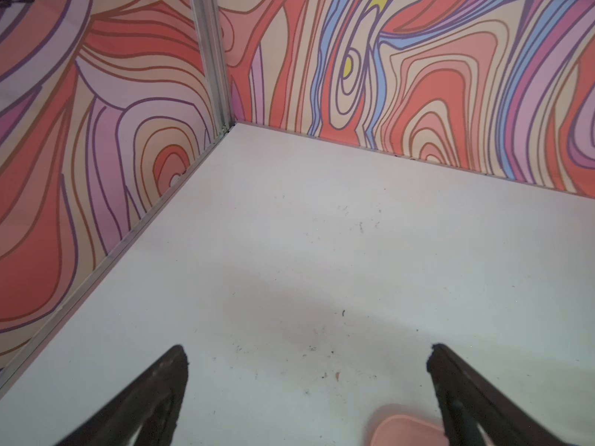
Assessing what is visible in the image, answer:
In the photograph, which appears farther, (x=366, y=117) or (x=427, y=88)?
(x=366, y=117)

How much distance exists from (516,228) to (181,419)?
1.717ft

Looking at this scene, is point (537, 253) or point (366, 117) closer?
point (537, 253)

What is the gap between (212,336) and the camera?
0.935 ft

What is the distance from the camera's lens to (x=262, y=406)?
9.70 inches

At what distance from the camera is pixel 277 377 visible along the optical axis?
26.1 cm

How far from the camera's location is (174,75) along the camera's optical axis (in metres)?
0.44

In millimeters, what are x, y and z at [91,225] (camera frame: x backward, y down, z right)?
(-363, 2, -286)

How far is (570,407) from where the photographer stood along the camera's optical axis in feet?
0.81

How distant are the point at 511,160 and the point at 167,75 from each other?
66.9 cm

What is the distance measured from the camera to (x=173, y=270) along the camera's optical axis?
1.097 ft

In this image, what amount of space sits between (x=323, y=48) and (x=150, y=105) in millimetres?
317

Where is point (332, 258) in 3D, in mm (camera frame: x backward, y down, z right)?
(-353, 47, 51)

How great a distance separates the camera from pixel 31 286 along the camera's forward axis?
31.1 cm

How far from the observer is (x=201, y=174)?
454 mm

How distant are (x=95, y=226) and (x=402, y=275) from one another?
43.6 cm

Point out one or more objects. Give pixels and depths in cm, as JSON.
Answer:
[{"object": "tray", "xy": [405, 430], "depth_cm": 23.2}]

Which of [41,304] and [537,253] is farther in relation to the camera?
[537,253]
